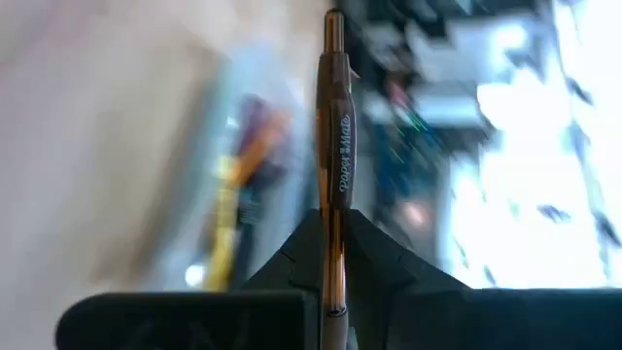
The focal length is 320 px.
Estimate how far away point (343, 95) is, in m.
0.099
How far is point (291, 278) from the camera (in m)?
0.063
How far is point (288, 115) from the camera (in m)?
0.326
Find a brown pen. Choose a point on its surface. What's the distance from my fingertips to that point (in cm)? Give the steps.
Where the fingertips would meet: at (339, 228), depth ≈ 10.9 cm
Brown pen: at (333, 146), depth ≈ 9.7 cm
Forward = object depth − fingertip depth = 9.7 − 10.9 = -1.2 cm
Right of the fingertips ≈ -0.3 cm
Down from the fingertips ≈ -2.7 cm
Straight-line distance = √(forward² + right² + down²) = √((-1.2)² + (-0.3)² + (-2.7)²) = 3.0 cm
